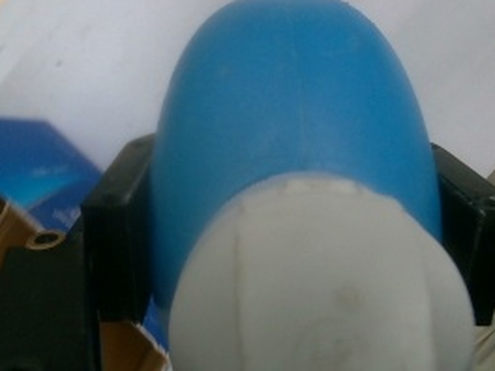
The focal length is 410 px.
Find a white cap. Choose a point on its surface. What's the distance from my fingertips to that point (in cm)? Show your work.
Where the fingertips would meet: pixel (275, 175), depth: about 11.4 cm
White cap: pixel (321, 289), depth: about 5.2 cm
Ahead = object depth - fingertip depth = 5.2 - 11.4 = -6.2 cm
Right of the fingertips: about 0.1 cm
Down from the fingertips: about 1.1 cm
Total distance = sqrt(ahead^2 + right^2 + down^2) = sqrt((-6.2)^2 + 0.1^2 + 1.1^2) = 6.3 cm
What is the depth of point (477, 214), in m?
0.074
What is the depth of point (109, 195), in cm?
7.5
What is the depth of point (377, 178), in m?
0.072
